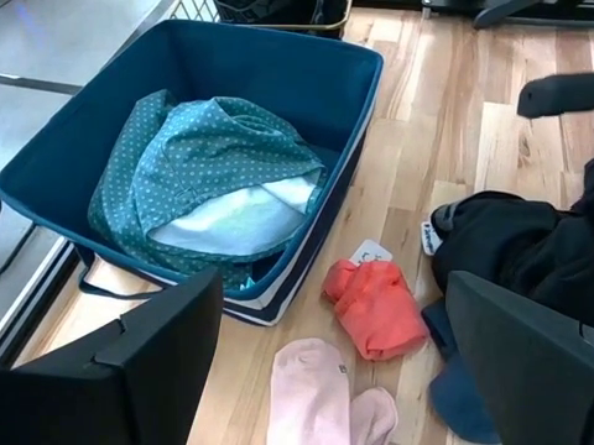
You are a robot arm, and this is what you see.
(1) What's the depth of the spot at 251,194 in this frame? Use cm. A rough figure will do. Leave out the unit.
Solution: 38
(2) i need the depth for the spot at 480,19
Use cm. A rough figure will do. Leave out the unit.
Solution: 62
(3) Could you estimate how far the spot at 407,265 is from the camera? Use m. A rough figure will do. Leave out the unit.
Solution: 0.41
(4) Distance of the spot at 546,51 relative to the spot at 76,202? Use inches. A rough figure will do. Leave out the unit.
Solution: 26
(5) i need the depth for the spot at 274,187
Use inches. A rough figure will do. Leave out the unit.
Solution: 15
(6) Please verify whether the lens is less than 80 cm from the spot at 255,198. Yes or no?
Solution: Yes.
